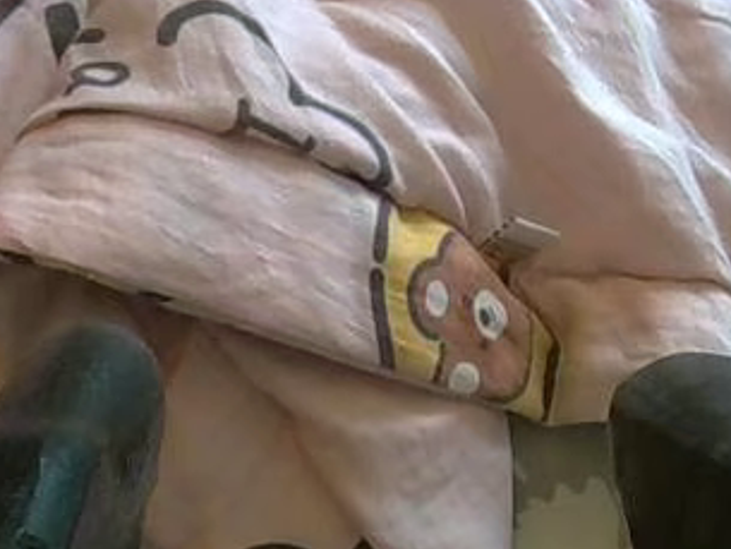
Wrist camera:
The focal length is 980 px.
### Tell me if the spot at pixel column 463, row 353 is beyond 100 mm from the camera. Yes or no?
yes

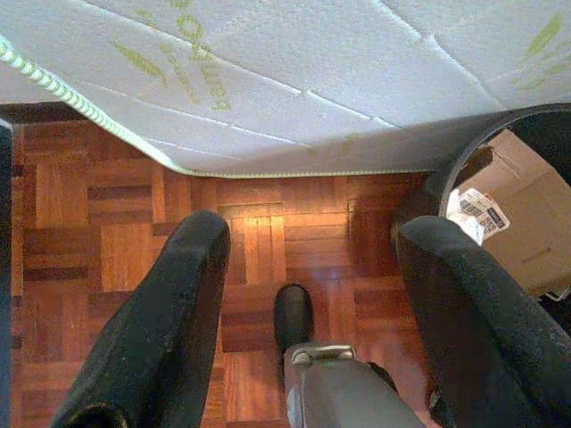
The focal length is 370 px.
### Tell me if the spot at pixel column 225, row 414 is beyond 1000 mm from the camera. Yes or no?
no

